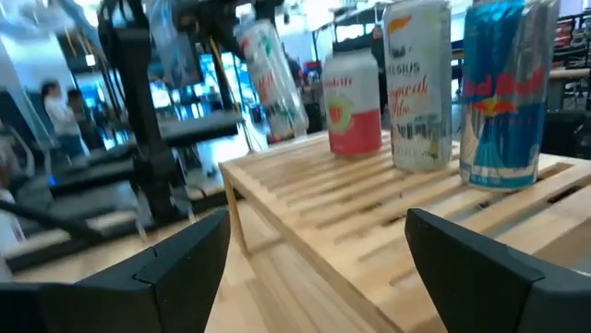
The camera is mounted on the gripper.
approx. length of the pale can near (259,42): 16 cm
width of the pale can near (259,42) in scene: 6 cm
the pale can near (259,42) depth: 41 cm
